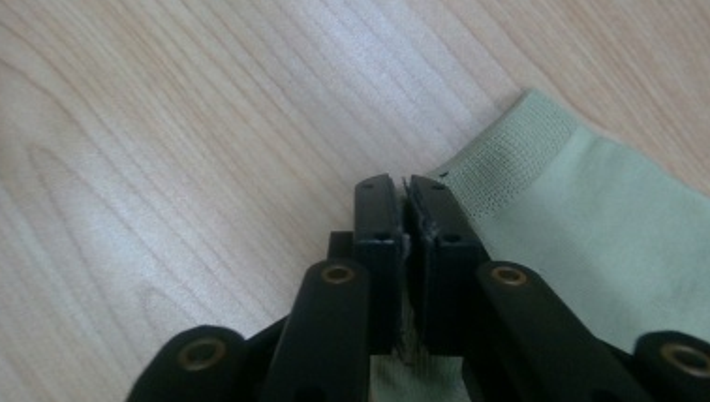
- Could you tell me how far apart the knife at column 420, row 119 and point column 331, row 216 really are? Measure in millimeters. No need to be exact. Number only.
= not found
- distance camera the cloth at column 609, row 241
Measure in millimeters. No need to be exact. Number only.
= 118
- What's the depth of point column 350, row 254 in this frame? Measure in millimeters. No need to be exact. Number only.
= 83
